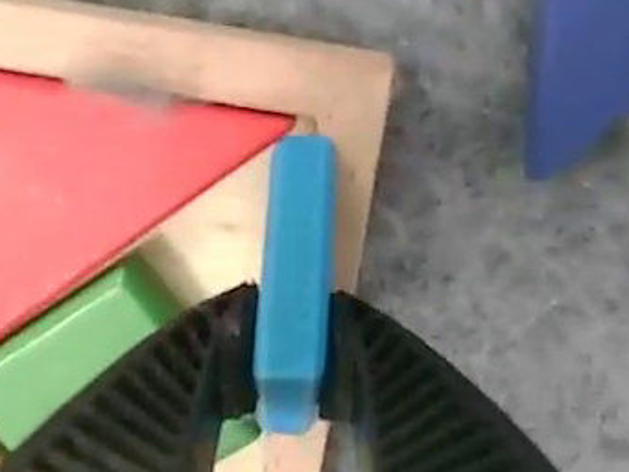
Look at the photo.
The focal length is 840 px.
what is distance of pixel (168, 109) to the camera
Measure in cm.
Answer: 12.0 cm
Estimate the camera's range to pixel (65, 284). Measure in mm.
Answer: 131 mm
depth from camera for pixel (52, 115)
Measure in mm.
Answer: 121 mm
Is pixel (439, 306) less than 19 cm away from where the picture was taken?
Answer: yes
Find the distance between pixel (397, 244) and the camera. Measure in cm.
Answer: 13.7 cm
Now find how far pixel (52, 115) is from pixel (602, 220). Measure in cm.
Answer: 8.5 cm
